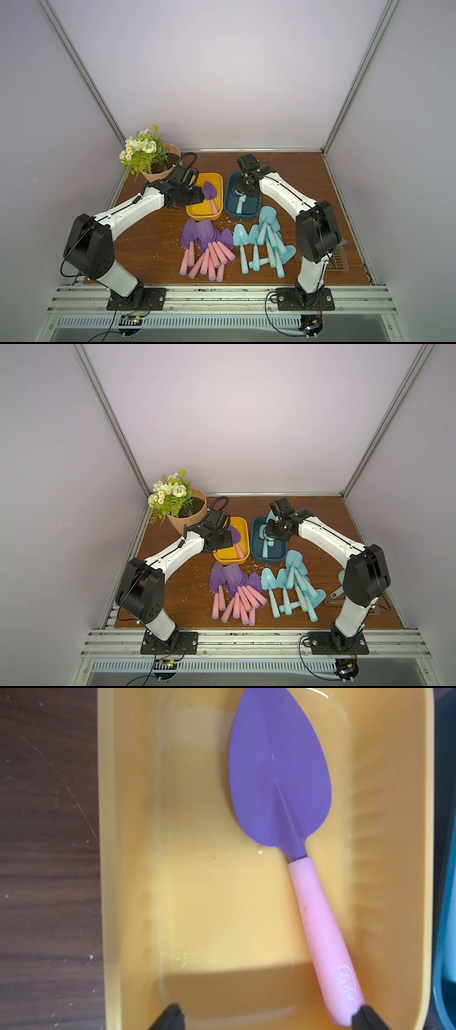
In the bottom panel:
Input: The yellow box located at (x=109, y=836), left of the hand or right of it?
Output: left
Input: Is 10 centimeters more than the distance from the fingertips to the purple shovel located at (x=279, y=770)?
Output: no
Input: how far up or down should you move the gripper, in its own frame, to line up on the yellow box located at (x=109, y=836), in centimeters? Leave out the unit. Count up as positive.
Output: 3.7
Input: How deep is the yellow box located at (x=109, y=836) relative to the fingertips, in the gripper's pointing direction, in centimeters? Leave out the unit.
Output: 4.1
